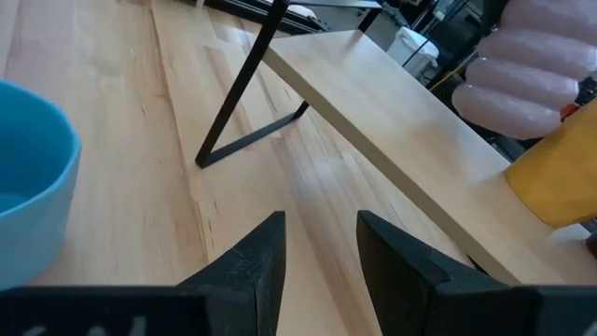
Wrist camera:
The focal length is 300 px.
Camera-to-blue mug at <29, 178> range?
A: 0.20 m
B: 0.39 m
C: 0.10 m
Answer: A
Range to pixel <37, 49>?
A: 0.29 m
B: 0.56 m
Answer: A
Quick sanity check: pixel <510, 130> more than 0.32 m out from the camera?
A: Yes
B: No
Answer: B
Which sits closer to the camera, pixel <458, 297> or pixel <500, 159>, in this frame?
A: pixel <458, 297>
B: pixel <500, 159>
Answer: A
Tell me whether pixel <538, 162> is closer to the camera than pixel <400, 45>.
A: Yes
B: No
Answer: A
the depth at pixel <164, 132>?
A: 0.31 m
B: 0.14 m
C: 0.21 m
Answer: A
